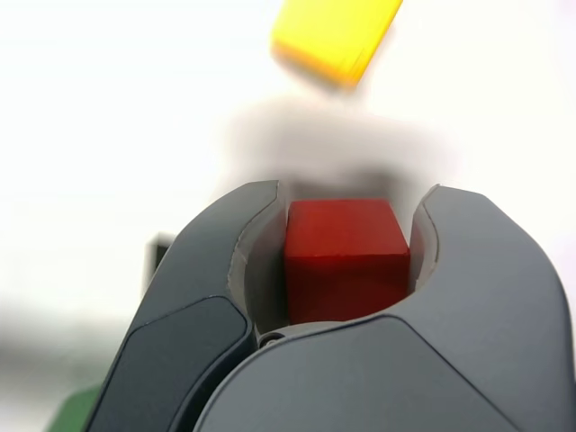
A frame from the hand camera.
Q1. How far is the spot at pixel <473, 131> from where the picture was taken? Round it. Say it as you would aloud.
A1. nineteen centimetres

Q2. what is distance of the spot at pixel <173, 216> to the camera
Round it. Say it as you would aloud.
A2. twenty centimetres

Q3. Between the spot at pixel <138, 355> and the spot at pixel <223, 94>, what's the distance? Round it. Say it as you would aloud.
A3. fourteen centimetres

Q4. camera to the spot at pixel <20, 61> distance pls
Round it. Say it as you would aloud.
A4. seventeen centimetres

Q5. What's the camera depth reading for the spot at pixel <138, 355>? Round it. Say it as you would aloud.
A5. seven centimetres

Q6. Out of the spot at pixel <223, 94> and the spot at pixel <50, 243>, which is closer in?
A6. the spot at pixel <223, 94>

